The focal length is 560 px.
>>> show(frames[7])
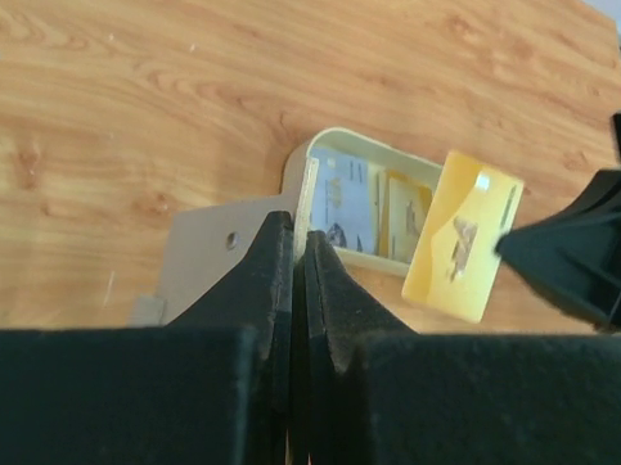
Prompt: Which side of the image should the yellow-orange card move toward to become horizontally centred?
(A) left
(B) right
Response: A

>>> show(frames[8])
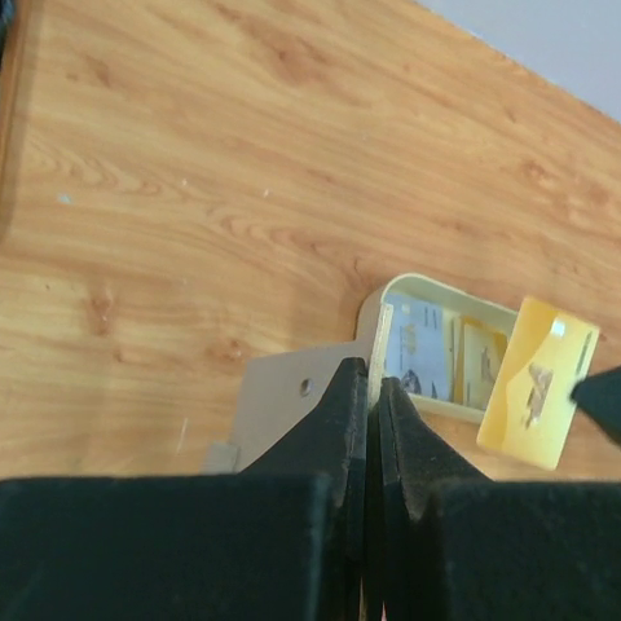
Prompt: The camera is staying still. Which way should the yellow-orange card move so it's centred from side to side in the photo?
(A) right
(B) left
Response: B

